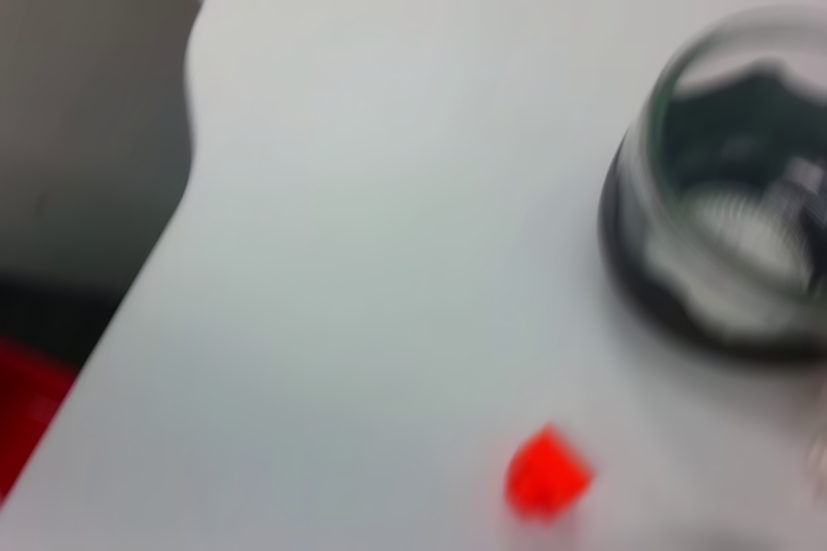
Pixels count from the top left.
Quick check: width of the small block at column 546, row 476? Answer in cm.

1.8 cm

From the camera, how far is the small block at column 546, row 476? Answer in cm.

21.3 cm

